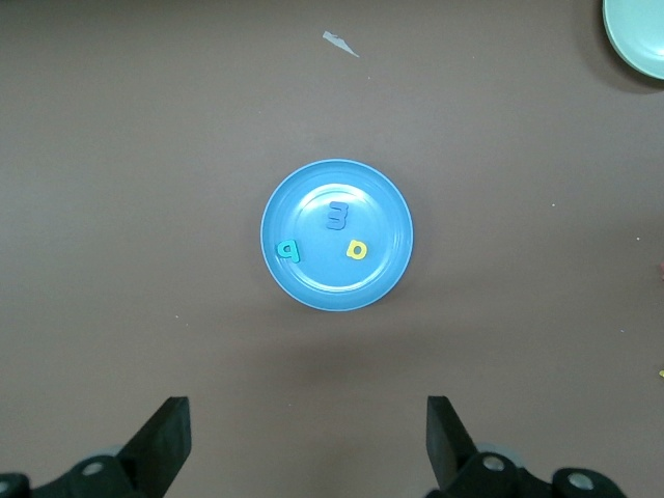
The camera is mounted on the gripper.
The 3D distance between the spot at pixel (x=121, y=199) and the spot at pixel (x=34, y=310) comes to 0.21 m.
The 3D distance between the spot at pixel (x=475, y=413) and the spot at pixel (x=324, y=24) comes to 0.57 m.
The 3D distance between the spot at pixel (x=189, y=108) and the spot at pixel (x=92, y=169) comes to 0.16 m.
